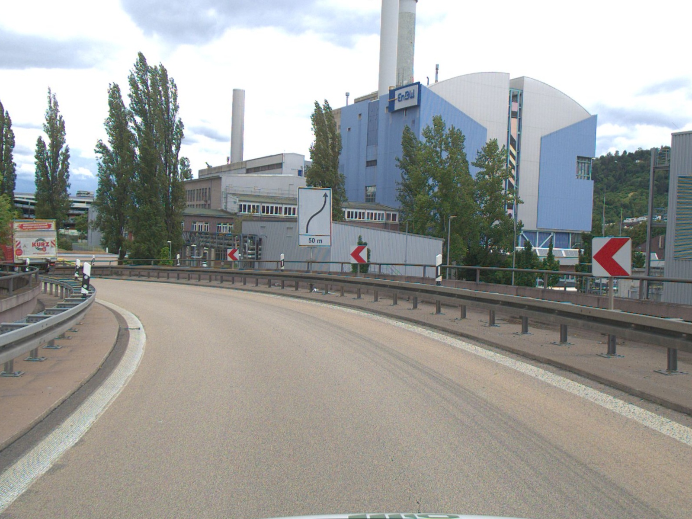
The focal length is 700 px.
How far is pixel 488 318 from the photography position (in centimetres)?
1454

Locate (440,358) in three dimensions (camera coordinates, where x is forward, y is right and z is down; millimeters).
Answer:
(10096, 1378, 1365)

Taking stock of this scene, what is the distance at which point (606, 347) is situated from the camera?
10096mm

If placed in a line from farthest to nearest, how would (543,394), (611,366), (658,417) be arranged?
(611,366) → (543,394) → (658,417)

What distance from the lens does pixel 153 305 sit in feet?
73.6

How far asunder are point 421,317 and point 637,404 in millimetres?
8400

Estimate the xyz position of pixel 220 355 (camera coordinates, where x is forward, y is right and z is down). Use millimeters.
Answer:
(11043, -1968, 1440)

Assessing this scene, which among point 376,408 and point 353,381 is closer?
point 376,408

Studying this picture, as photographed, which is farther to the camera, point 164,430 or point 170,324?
point 170,324

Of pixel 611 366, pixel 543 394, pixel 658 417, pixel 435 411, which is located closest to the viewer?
pixel 658 417

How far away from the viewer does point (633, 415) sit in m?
6.34

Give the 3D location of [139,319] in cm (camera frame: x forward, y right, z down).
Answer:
(1749, -513, 142)

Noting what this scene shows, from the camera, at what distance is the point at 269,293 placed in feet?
84.1

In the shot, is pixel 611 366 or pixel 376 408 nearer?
pixel 376 408

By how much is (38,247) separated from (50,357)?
35401 mm

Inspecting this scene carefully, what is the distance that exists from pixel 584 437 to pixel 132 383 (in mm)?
5618

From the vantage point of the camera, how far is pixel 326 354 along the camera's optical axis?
11.0 metres

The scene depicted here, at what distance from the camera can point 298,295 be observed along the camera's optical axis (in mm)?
23460

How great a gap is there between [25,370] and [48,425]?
293cm

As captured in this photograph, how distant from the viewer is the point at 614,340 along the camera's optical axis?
419 inches

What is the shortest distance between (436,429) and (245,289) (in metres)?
22.5

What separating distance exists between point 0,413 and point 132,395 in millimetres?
1560

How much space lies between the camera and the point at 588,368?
850 centimetres
